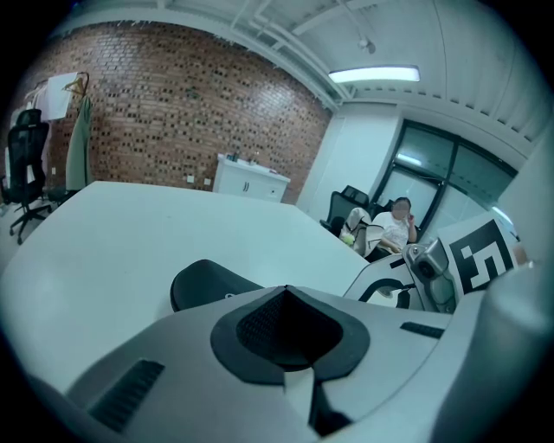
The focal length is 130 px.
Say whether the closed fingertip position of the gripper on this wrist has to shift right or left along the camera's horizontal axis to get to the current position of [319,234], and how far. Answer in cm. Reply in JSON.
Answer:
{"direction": "right", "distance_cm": 11.7}

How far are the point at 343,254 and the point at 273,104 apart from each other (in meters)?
2.297

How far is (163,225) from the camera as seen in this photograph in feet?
0.659

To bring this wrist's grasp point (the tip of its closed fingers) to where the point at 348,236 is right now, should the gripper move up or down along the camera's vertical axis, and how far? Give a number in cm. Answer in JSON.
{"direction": "down", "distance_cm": 8.4}

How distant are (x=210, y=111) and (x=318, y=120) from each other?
193.1 cm

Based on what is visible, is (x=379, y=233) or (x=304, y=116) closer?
(x=379, y=233)

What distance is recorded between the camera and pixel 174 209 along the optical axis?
25.3 centimetres

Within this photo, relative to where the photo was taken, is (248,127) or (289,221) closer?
(289,221)

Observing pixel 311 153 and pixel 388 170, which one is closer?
pixel 388 170

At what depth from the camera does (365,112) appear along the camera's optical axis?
1.695m

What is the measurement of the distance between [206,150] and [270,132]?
3.335ft

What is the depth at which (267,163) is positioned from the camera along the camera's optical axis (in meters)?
2.122

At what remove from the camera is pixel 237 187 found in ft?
5.207

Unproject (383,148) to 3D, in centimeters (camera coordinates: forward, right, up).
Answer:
(155.6, 153.0, 111.5)

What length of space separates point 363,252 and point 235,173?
1610 millimetres

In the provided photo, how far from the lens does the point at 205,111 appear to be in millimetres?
1236

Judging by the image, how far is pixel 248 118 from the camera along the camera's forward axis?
157.4 centimetres

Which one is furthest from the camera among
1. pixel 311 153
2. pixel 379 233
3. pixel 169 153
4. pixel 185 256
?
pixel 311 153

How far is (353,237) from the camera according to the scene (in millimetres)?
1102

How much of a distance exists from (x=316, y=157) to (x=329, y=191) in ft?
2.806

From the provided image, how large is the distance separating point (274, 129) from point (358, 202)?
66.54 inches

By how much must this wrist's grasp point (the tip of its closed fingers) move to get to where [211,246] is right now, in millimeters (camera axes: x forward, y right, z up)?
(107, -137, 9)

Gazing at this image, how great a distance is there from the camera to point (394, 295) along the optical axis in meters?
0.254

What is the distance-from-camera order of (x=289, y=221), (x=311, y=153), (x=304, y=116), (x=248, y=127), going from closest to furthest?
(x=289, y=221) → (x=248, y=127) → (x=304, y=116) → (x=311, y=153)

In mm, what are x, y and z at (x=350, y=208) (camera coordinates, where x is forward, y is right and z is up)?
(1372, 745, 139)

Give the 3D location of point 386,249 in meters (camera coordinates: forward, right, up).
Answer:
(1.025, 0.959, -0.264)

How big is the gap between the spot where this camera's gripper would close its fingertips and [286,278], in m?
0.118
